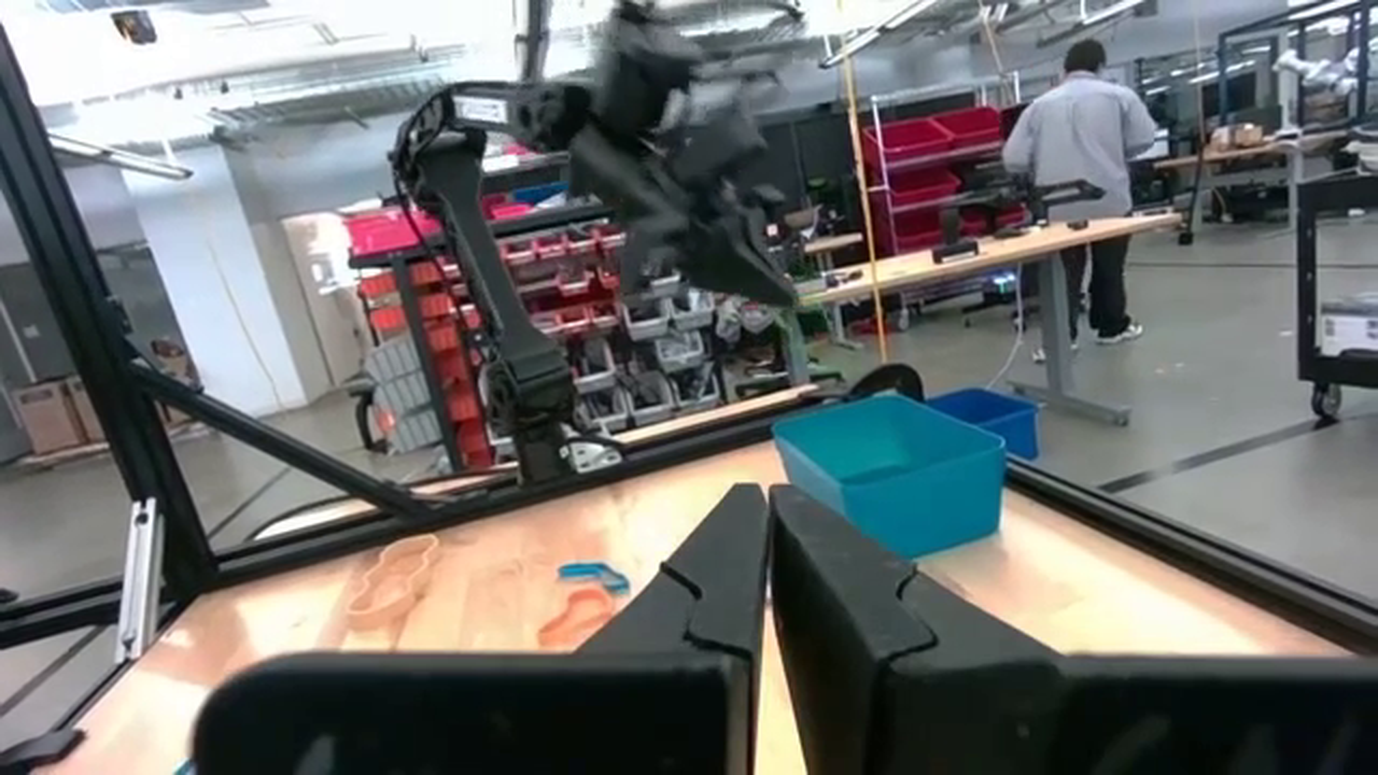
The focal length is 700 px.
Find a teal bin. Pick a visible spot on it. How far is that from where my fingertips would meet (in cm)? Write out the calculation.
Where the fingertips would meet: at (760, 510), depth: about 10.9 cm
Teal bin: at (926, 506), depth: about 48.3 cm
Ahead = object depth - fingertip depth = 48.3 - 10.9 = 37.4 cm
Right of the fingertips: about 15.2 cm
Down from the fingertips: about 6.2 cm
Straight-line distance = sqrt(ahead^2 + right^2 + down^2) = sqrt(37.4^2 + 15.2^2 + 6.2^2) = 40.8 cm
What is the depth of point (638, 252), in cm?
45.7
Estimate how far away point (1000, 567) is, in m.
0.452
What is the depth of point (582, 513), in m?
0.693
